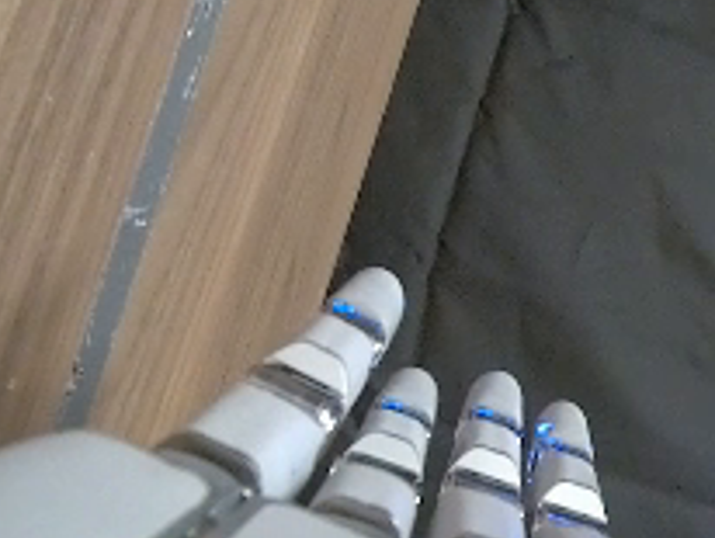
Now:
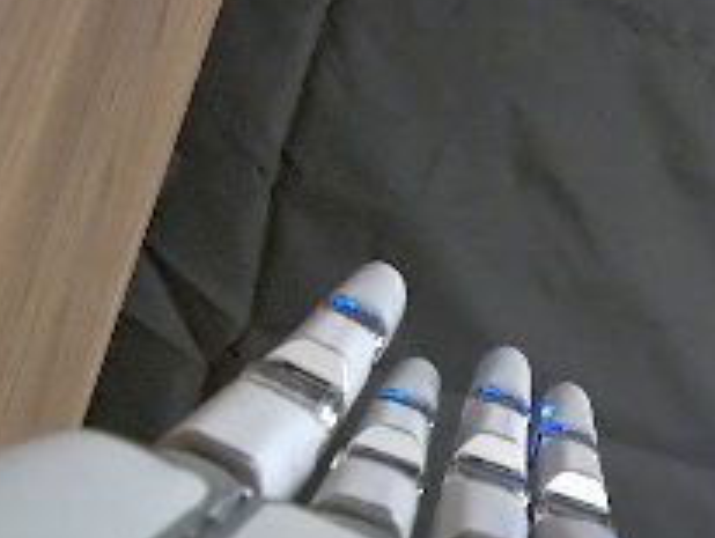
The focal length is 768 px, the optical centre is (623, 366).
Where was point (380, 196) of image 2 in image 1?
[529, 278]
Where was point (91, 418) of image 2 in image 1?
hidden
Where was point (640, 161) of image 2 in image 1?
out of view
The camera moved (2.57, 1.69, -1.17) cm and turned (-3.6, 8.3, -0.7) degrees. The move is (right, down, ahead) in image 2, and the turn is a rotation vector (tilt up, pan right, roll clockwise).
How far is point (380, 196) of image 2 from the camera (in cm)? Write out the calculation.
In image 1: (529, 278)
Lens distortion: small, but non-square pixels can throw off triangulation
Depth by eye ~ 52.0 cm
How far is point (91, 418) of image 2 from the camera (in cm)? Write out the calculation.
In image 1: hidden, so can't triangulate
Depth by eye ~ 46.0 cm
